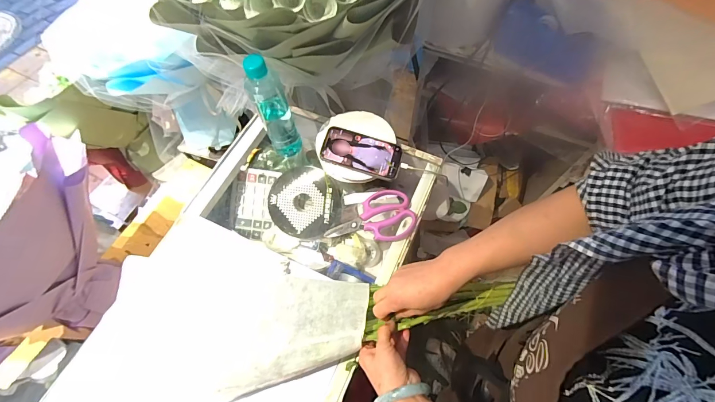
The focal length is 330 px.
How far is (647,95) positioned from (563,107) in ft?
0.495

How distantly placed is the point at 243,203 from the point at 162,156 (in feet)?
2.652

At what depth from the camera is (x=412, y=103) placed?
1655 mm

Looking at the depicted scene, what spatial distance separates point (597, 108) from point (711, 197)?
0.604 meters

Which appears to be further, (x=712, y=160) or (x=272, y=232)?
(x=272, y=232)

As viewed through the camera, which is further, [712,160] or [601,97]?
[601,97]

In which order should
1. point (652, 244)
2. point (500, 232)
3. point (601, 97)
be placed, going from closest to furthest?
1. point (652, 244)
2. point (500, 232)
3. point (601, 97)

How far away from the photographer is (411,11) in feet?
1.649

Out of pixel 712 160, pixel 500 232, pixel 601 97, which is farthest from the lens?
pixel 601 97

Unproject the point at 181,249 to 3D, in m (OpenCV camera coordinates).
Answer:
(-0.312, 0.086, 0.578)

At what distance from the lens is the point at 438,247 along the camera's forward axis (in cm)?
125.3

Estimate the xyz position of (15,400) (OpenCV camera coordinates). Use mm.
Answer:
(-756, 441, 721)

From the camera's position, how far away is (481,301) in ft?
1.628

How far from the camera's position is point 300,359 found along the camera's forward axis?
431 mm

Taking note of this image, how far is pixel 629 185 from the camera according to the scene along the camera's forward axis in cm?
30.7

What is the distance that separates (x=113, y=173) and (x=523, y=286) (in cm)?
185.2

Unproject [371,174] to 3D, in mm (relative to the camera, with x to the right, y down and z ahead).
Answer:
(26, -48, 597)

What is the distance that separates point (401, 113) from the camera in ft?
5.362

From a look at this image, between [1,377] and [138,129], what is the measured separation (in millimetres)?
894

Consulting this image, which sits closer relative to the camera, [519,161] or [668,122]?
[668,122]

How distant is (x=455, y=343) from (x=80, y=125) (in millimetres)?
1447

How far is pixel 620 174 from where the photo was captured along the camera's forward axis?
0.312 m

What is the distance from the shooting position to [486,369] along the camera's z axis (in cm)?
40.8
